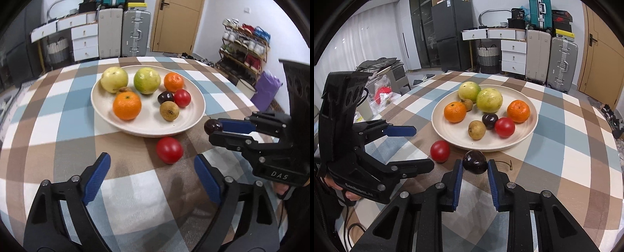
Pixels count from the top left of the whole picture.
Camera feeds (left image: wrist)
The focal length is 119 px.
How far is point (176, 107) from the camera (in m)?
0.196
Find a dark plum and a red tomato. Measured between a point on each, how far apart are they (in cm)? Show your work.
Dark plum: pixel (213, 126), depth ≈ 15.3 cm
Red tomato: pixel (169, 149), depth ≈ 14.4 cm
Difference across the image ≈ 7.1 cm
Depth difference = 15.3 - 14.4 = 0.9 cm
Total distance = √(difference across the image² + depth difference²) = √(7.1² + 0.9²) = 7.2 cm
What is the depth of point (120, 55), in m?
1.592
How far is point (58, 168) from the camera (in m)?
0.125
